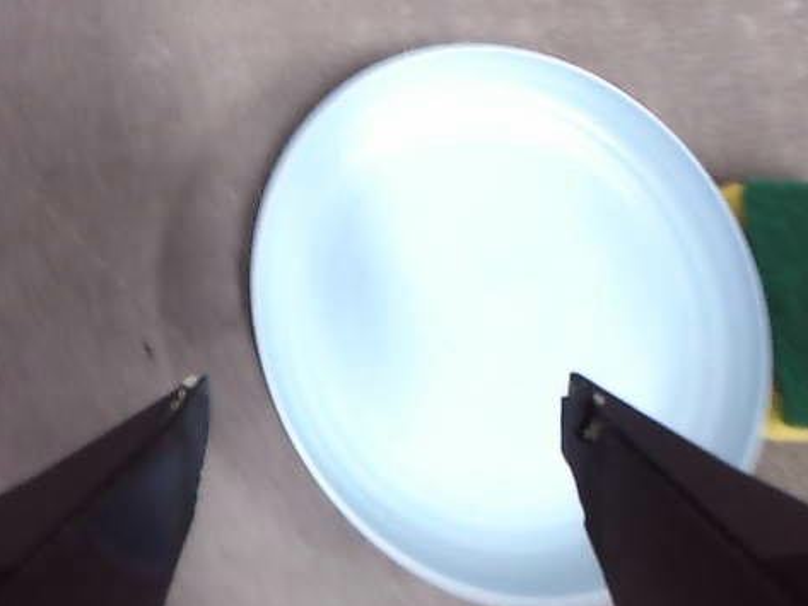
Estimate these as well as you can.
**Question:** How far is the plate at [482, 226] laterally from where the fingertips are?
**Answer:** 3.9 centimeters right

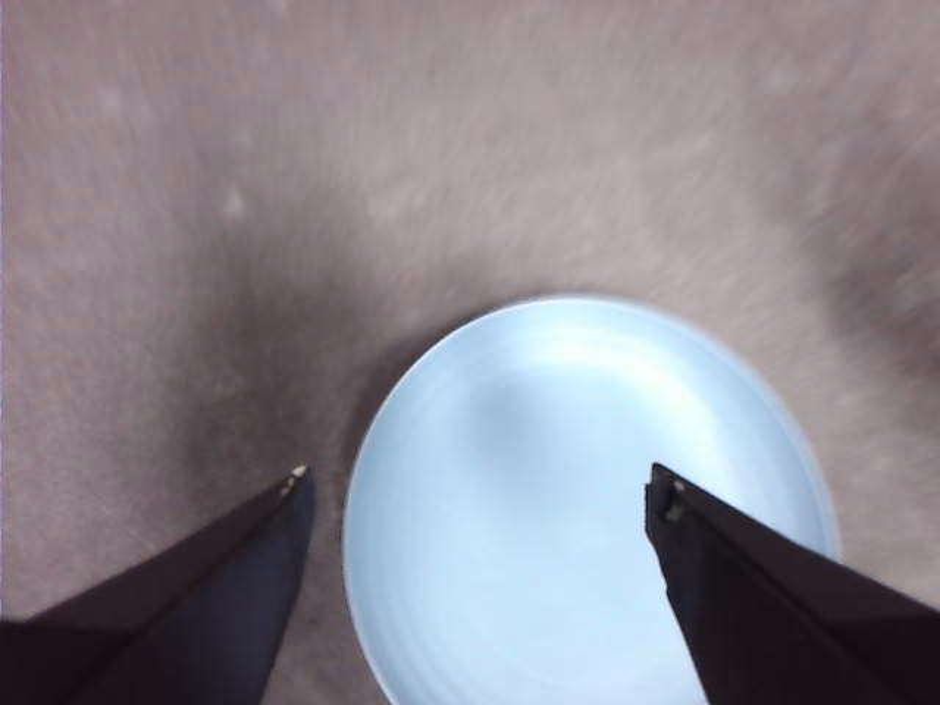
**Question:** How far is the plate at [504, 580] laterally from where the fingertips are?
**Answer:** 1.0 centimeters right

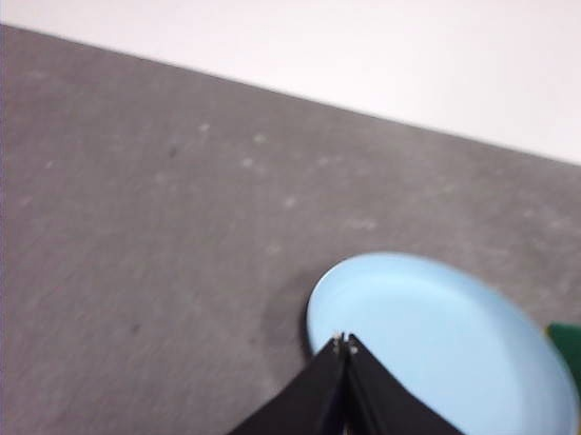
**Question:** How far is the plate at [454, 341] laterally from where the fingertips are?
**Answer:** 8.9 centimeters right

